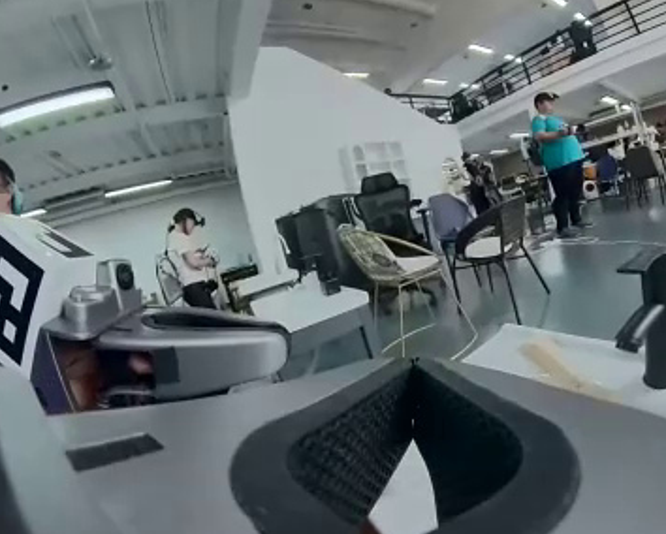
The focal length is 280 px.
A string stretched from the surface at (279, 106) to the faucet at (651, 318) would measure 4.0m.
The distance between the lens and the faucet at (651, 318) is 0.2m.
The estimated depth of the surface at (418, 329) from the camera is 1.8m.
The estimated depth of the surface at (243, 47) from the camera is 2.0m.
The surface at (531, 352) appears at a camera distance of 0.4m.
